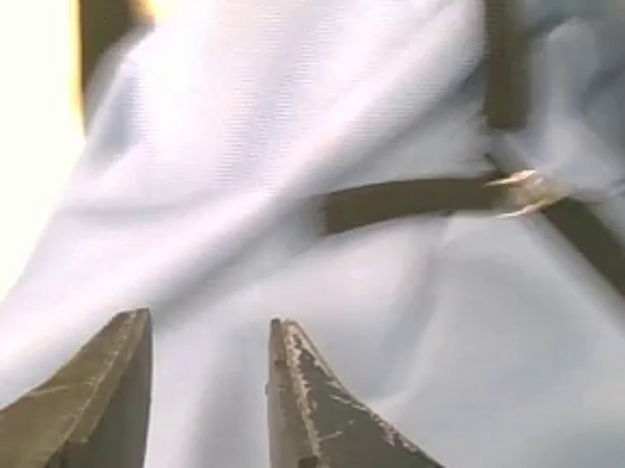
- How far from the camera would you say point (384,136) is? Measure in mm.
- approx. 209mm
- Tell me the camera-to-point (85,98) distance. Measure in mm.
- approx. 274mm
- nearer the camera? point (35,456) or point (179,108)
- point (35,456)
